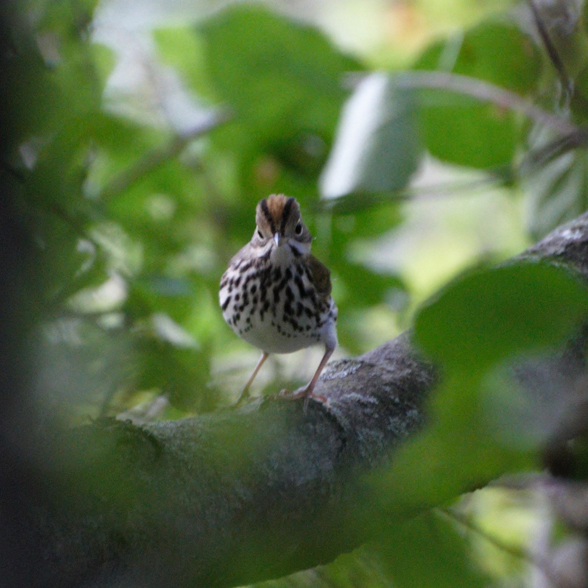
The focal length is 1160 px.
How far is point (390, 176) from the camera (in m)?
0.643
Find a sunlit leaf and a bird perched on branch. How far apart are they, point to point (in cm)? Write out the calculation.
Sunlit leaf: at (373, 141), depth: about 65.3 cm
Bird perched on branch: at (280, 291), depth: about 60.1 cm
Difference across the image: about 9.9 cm
Depth difference = 65.3 - 60.1 = 5.2 cm
Distance = sqrt(difference across the image^2 + depth difference^2) = sqrt(9.9^2 + 5.2^2) = 11.2 cm
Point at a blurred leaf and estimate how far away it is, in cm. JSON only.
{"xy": [274, 97], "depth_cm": 71.3}
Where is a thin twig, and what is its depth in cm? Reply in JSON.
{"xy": [483, 96], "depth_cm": 63.1}
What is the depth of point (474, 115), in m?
0.697
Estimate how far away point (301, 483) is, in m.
0.414
